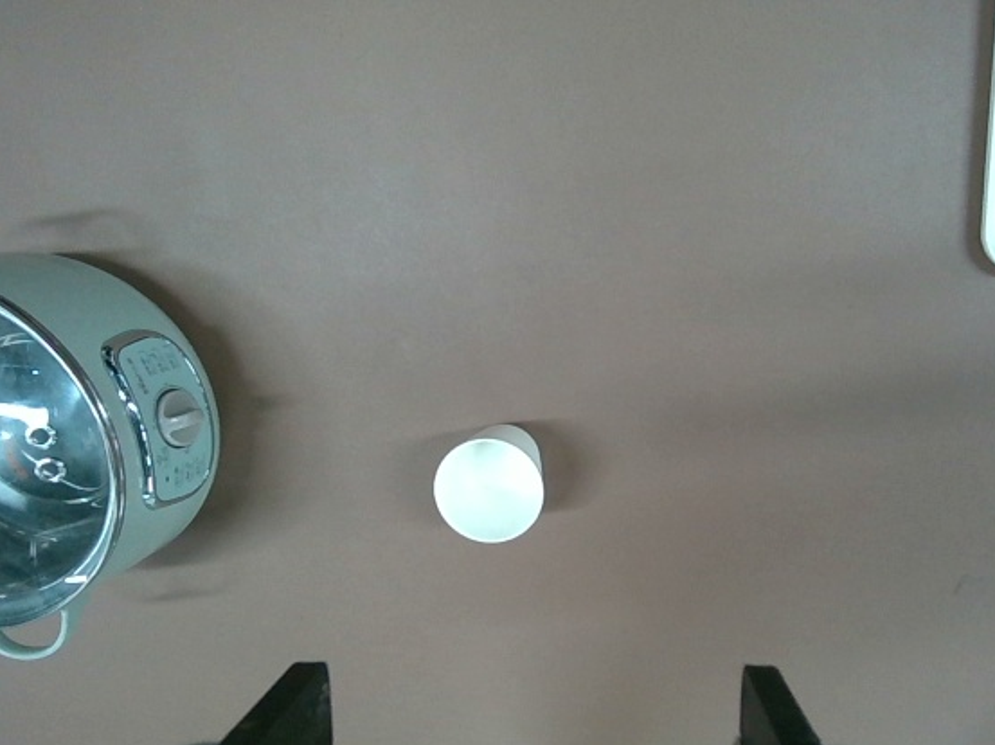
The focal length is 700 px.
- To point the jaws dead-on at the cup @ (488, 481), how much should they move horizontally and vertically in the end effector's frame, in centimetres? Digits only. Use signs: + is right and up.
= (-5.2, 0.6)
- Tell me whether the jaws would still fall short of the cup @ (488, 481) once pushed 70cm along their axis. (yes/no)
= No
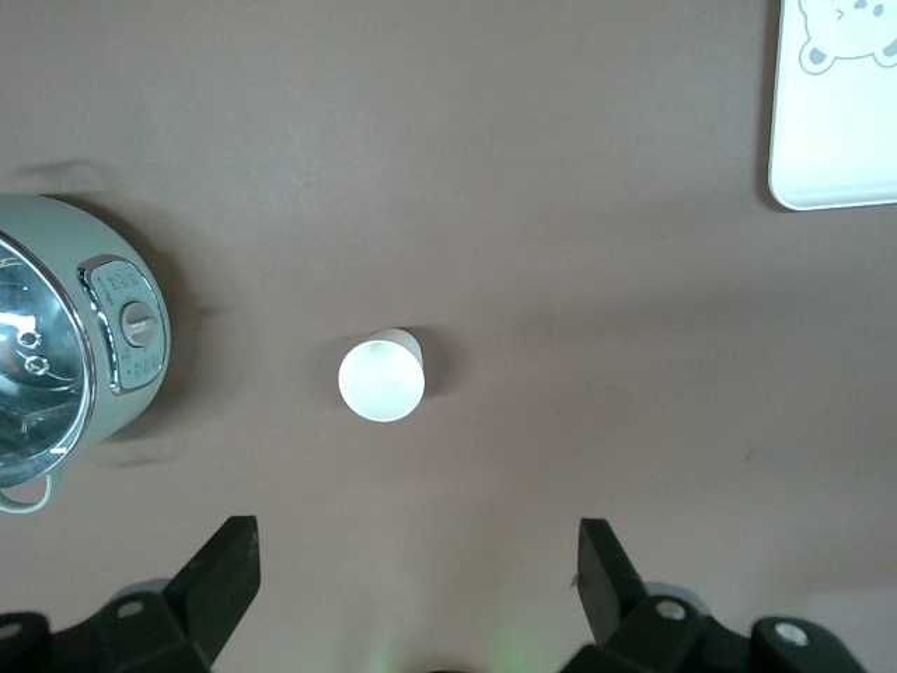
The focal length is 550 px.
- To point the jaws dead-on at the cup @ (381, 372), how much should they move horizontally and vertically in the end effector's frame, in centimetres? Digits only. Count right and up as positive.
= (-5.2, 1.0)
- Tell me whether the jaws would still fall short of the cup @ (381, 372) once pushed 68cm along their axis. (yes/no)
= No
